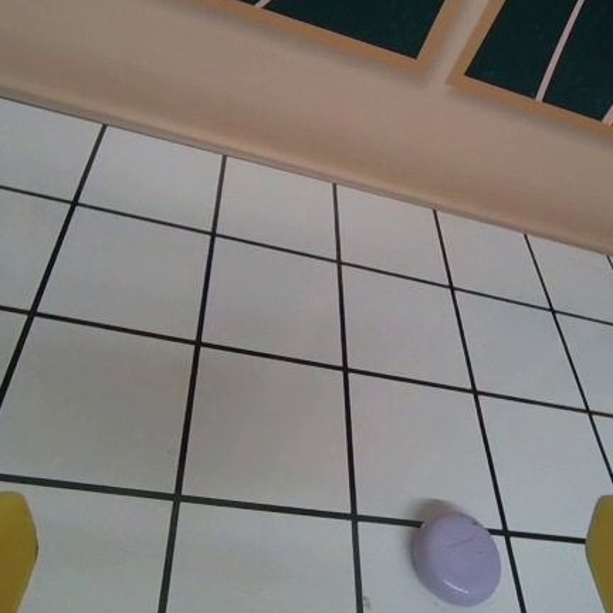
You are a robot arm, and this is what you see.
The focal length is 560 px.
Planning a pinch grasp on the closed lilac case: how wide is it? A rough figure will do.

5 cm

How far away does the closed lilac case sit from the point where this was shot? A rough figure will do.

30 cm

